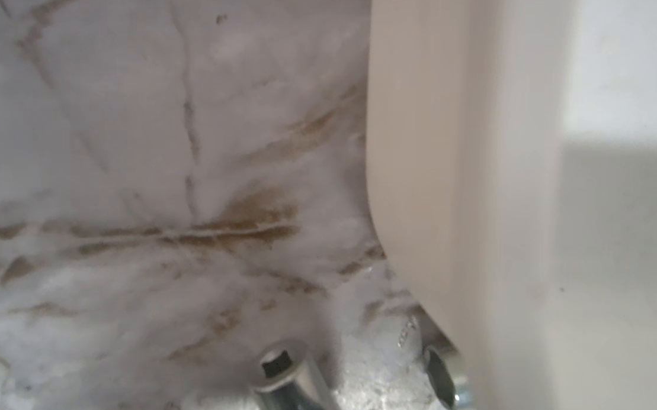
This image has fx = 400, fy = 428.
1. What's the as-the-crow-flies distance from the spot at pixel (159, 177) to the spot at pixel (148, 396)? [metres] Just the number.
0.052
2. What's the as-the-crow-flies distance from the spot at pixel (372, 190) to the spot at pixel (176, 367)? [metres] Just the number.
0.063
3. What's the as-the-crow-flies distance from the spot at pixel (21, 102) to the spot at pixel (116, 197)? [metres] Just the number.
0.027
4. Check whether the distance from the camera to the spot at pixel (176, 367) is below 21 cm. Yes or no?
yes
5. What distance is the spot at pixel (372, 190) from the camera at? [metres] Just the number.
0.097
